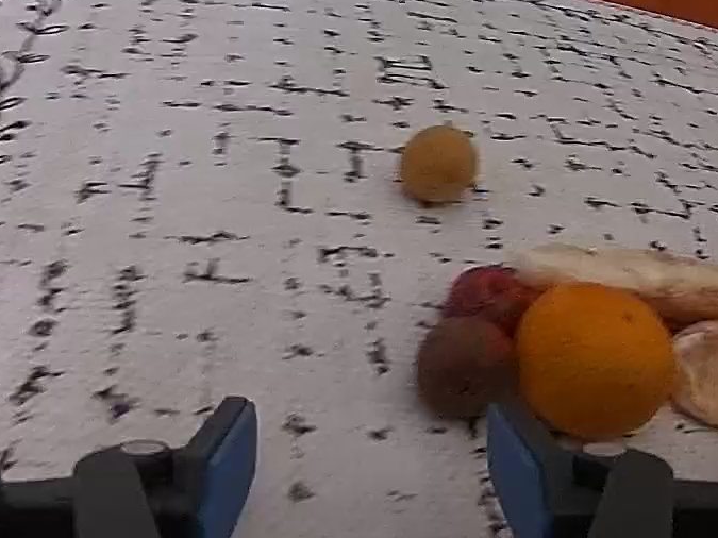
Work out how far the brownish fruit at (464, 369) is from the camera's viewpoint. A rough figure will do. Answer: Approximately 0.19 metres
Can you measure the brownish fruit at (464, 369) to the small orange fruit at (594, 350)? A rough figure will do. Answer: Approximately 0.03 metres
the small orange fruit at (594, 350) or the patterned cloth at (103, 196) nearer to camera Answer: The small orange fruit
